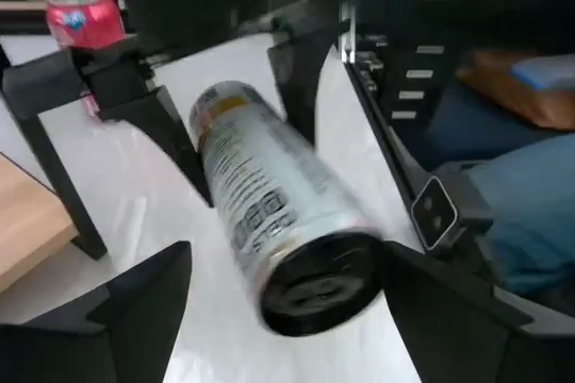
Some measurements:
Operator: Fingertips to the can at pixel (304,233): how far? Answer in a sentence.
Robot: I'd put it at 1.4 cm.
